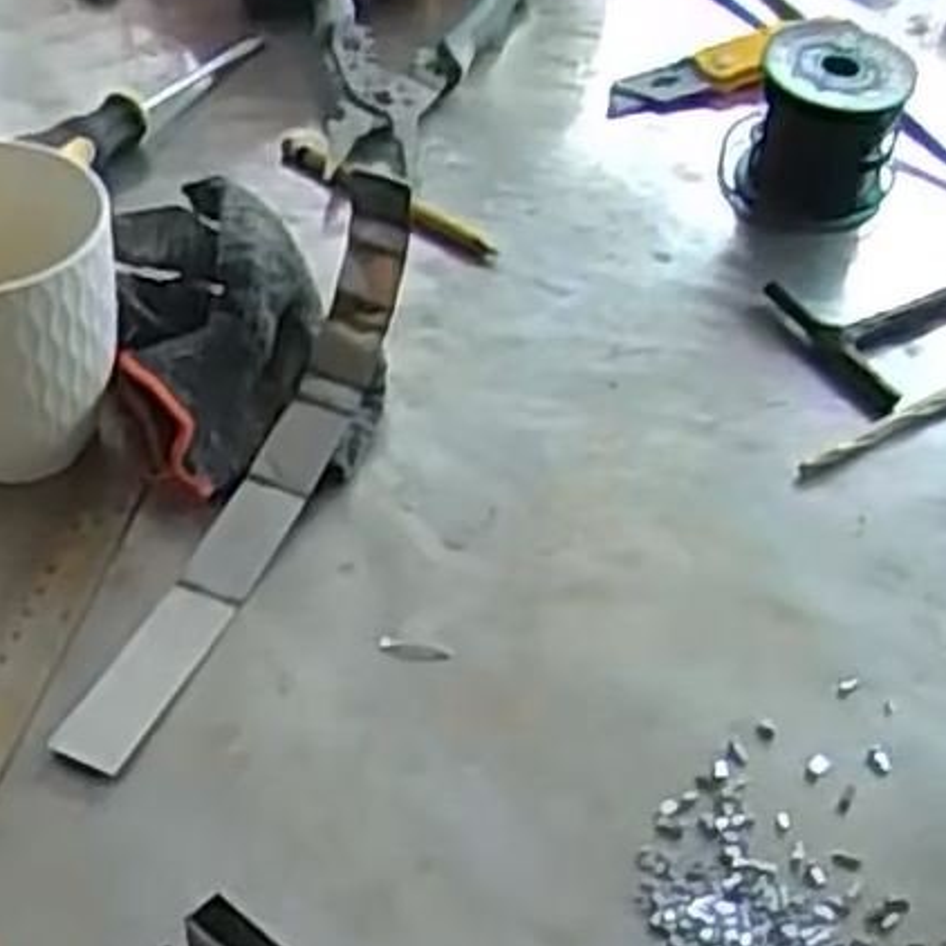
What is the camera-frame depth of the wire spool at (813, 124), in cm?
72.0
